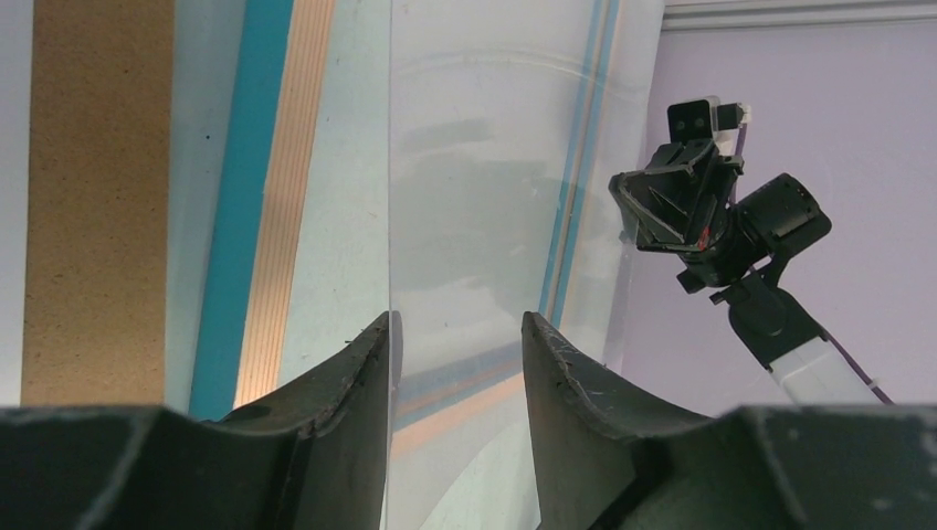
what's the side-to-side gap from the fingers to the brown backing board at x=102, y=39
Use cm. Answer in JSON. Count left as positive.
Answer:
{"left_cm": 8.1}
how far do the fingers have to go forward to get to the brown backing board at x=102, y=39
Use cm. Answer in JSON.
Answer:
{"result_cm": 2.5}
